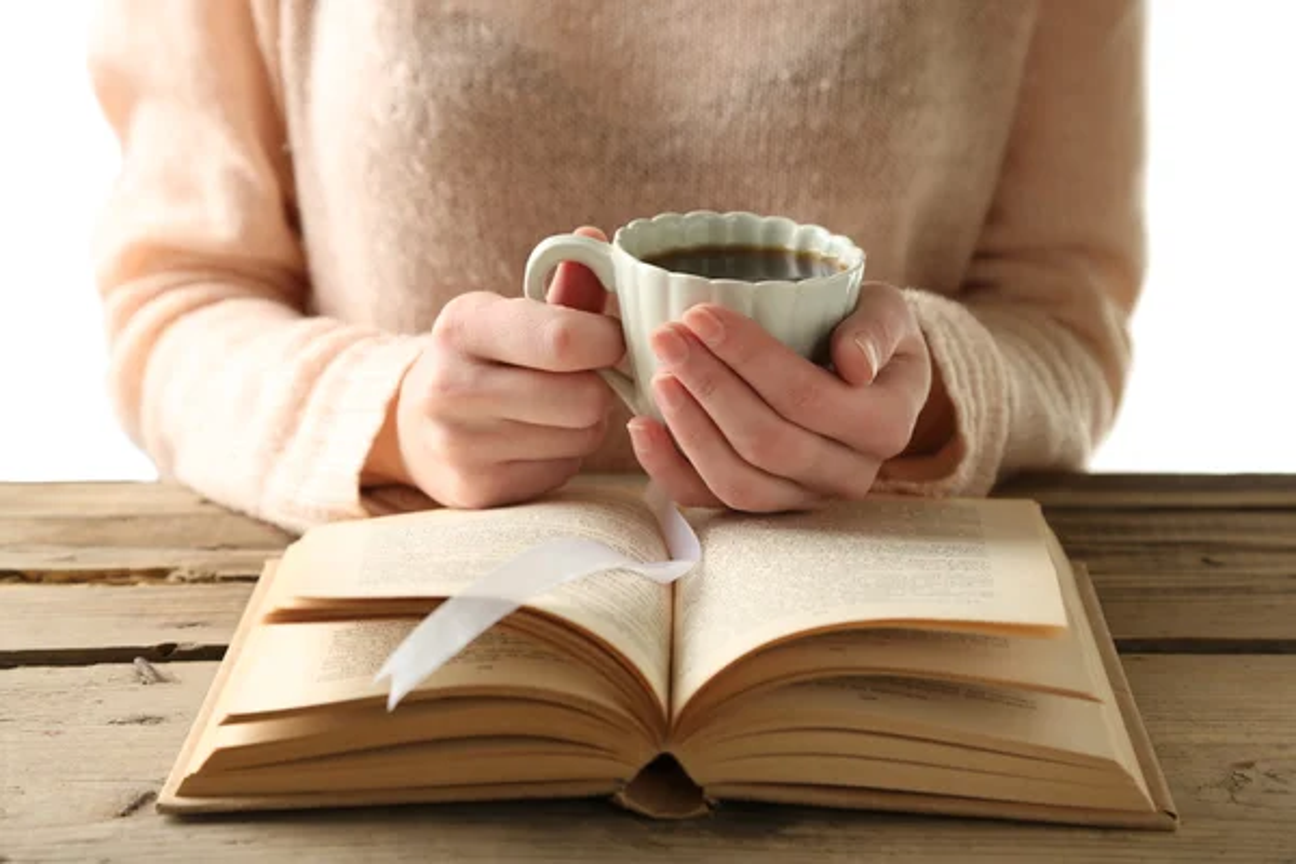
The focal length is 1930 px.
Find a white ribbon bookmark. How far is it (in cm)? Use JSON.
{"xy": [521, 588], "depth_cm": 58.4}
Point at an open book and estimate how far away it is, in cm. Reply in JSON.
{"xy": [685, 668], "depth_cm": 58.0}
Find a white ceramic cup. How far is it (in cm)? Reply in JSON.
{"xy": [681, 292], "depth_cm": 60.3}
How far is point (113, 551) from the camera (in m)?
0.739
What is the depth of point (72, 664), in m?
0.654
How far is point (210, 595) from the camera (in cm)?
70.1
